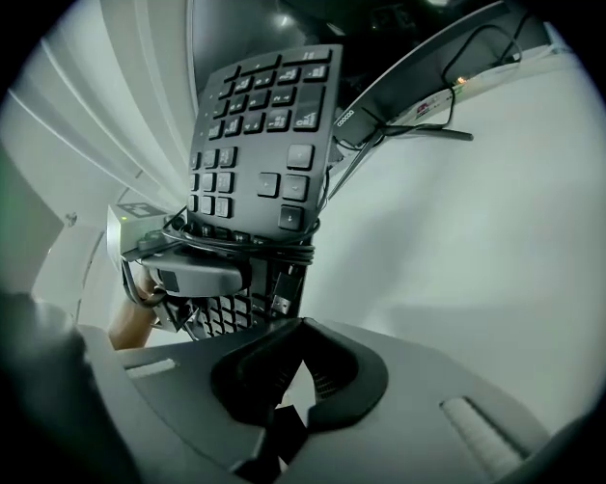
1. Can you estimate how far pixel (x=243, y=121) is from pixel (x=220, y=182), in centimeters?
5.7 cm
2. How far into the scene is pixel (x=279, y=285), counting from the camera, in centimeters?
11.5 cm
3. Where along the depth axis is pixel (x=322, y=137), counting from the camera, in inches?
3.6 in
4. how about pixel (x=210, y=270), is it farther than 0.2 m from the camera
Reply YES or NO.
NO
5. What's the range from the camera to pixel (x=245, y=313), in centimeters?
12.9 cm
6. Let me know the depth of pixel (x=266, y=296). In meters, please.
0.121 m
